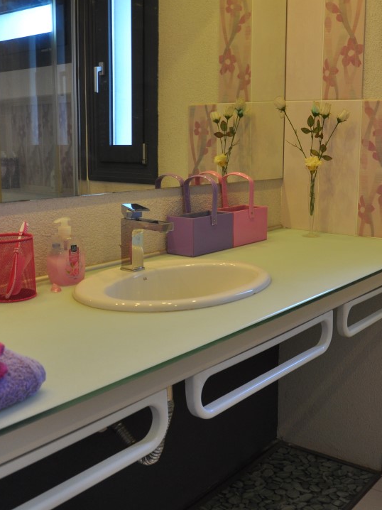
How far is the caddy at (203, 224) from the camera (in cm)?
188.2
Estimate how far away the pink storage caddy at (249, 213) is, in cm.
204.0
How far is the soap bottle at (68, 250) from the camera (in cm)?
145.6
